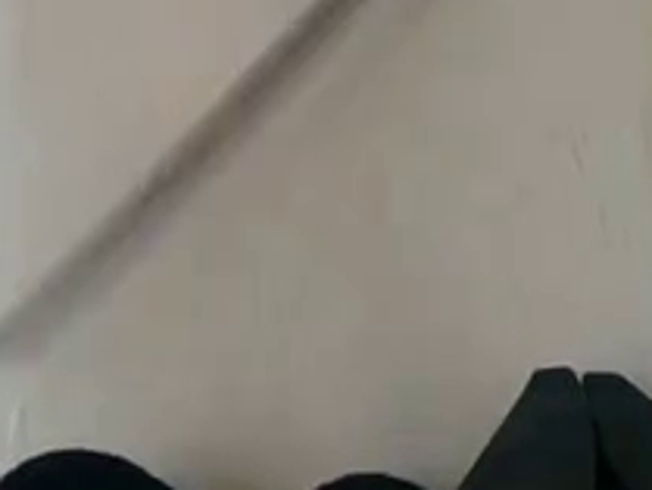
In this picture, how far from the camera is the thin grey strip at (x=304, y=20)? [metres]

0.131 m

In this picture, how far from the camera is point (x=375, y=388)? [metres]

0.116 m

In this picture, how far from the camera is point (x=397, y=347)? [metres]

0.116 m

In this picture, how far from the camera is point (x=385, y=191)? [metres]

0.121 m

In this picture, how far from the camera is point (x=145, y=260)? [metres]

0.130 m

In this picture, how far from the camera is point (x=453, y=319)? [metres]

0.114 m

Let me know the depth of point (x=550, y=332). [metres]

0.110 m

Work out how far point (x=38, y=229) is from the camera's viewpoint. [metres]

0.137 m

